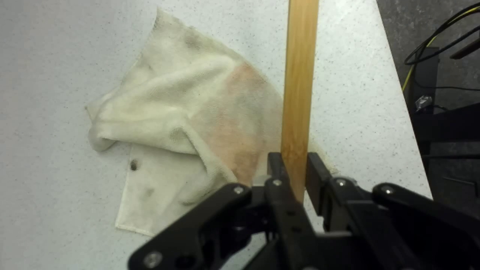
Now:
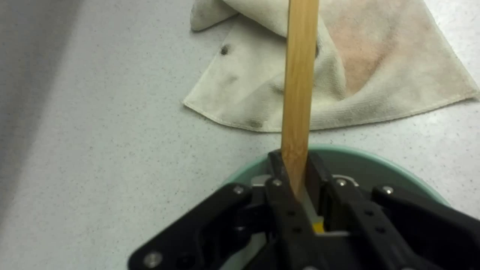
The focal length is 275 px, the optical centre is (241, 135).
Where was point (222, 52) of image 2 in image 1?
[133, 168]
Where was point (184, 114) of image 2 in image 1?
[121, 232]
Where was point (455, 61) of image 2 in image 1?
[314, 142]
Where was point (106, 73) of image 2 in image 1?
[36, 207]
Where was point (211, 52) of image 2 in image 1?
[123, 167]
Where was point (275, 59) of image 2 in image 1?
[178, 165]
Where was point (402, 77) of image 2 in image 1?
hidden
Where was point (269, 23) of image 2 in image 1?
[159, 146]
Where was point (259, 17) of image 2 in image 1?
[149, 144]
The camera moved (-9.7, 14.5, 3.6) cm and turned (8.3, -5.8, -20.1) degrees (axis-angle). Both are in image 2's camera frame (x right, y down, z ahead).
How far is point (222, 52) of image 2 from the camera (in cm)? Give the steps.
Same point in image 1: (133, 168)
Lens distortion: small
Corrected for the turn = (133, 168) rotated by (-8.3, 5.8, 20.1) degrees = (150, 172)
Parallax in y = 172 - 52 = 120 px
Pixels from centre = 172 - 135 = 37 px
Depth = (focal length * move down - pixels from centre * move ahead) / parallax = (275 * 14.5 - 37 * 3.6) / 120 = (3987.5 - 133.2) / 120 = 3854.3 / 120 = 32.1 cm
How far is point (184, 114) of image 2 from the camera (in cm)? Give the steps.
Same point in image 1: (121, 232)
Lens distortion: small
Corrected for the turn = (121, 232) rotated by (-8.3, 5.8, 20.1) degrees = (115, 229)
Parallax in y = 229 - 114 = 115 px
Pixels from centre = 229 - 135 = 94 px
Depth = (focal length * move down - pixels from centre * move ahead) / parallax = (275 * 14.5 - 94 * 3.6) / 115 = (3987.5 - 338.4) / 115 = 3649.1 / 115 = 31.7 cm
